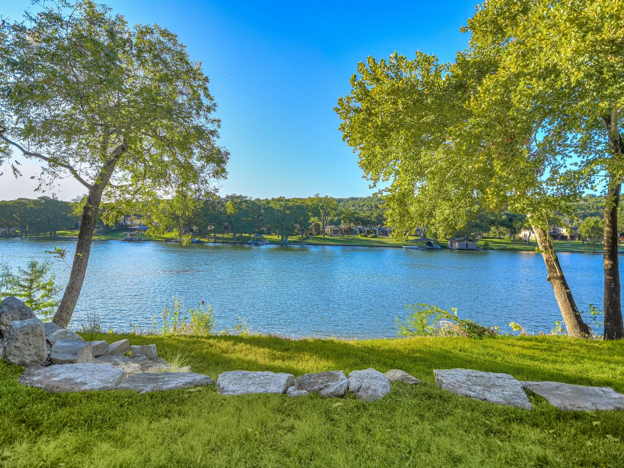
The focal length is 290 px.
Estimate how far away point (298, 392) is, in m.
3.64
